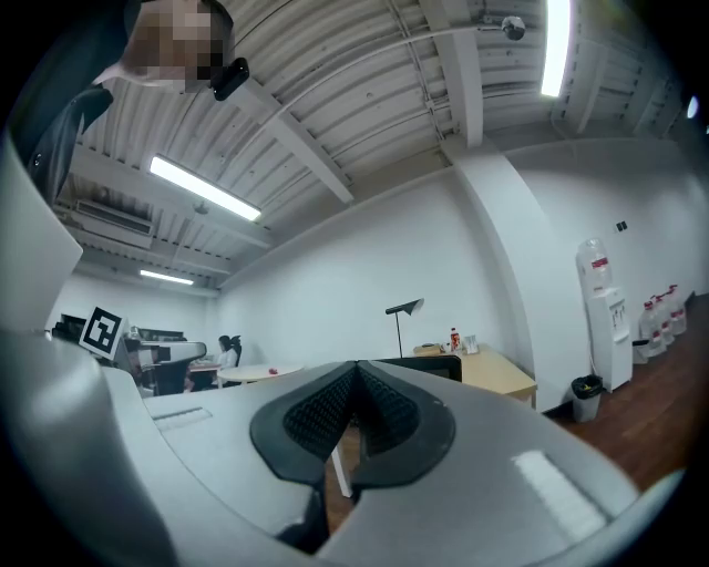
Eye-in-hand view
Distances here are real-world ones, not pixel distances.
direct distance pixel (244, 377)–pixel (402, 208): 2.44 m
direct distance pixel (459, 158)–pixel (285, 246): 2.77 m
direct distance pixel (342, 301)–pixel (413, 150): 2.12 m
